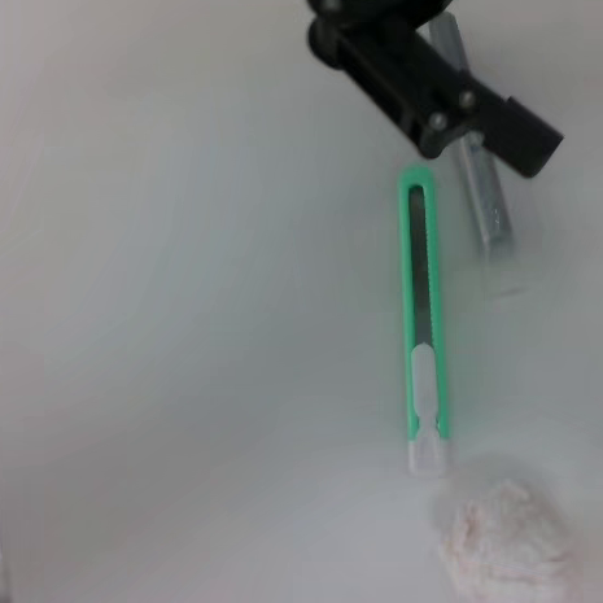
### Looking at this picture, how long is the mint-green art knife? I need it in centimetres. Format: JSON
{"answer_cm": 12.8}

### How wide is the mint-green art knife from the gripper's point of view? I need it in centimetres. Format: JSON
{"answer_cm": 1.4}

